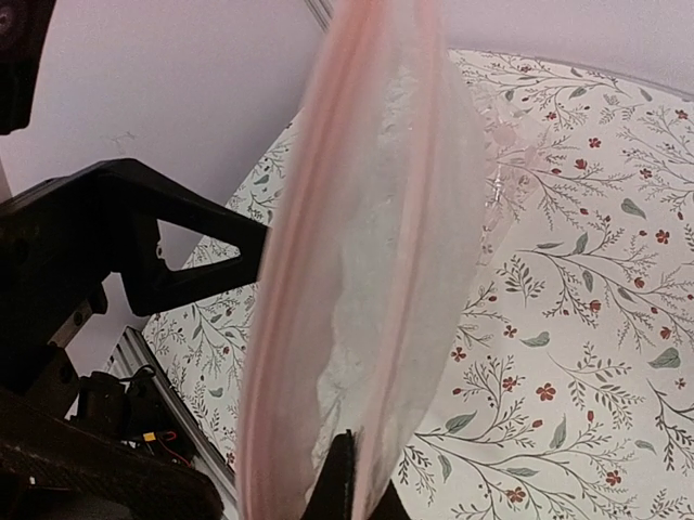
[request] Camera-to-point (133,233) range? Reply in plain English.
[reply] In this image, the depth of point (133,233) is roughly 126 mm.
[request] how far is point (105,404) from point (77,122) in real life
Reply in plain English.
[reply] The vector from point (77,122) to point (105,404) has a length of 404 mm.
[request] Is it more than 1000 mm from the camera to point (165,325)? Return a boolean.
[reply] False
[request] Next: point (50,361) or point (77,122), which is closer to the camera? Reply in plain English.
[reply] Point (50,361) and point (77,122) differ in depth, and the closer of them is point (50,361).
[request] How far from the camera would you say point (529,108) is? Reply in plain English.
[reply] Seen from the camera, point (529,108) lies at a depth of 423 mm.
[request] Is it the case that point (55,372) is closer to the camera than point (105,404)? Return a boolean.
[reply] True
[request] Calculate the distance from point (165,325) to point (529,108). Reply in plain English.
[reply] The real-world distance between point (165,325) and point (529,108) is approximately 642 mm.
